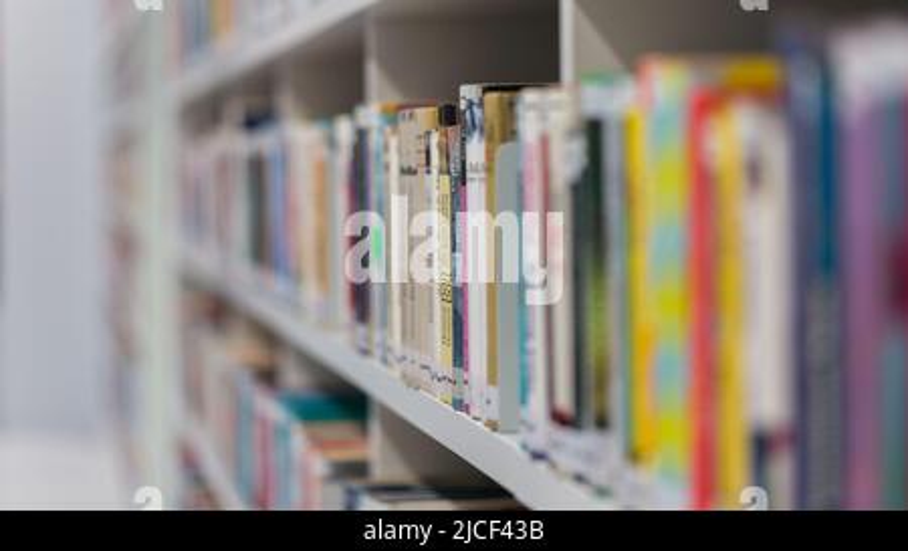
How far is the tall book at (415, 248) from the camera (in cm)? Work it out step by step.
Endpoints: (417, 106), (417, 387)
Actual span ≈ 20.9 cm
Span in the image = 387 - 106 = 281 px
Focal length ≈ 2550 px
Depth = focal length · actual span / span in the image = 2550 · 20.9 / 281 = 189.7 cm
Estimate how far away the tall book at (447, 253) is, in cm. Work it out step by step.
Endpoints: (449, 104), (445, 401)
Actual span ≈ 20.9 cm
Span in the image = √((449 - 445)² + (401 - 104)²) = 297 px
Depth = focal length · actual span / span in the image = 2550 · 20.9 / 297 = 179.4 cm
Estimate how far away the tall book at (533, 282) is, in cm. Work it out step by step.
Endpoints: (533, 88), (535, 455)
Actual span ≈ 22.3 cm
Span in the image = √((535 - 533)² + (455 - 88)²) = 367 px
Depth = focal length · actual span / span in the image = 2550 · 22.3 / 367 = 154.9 cm
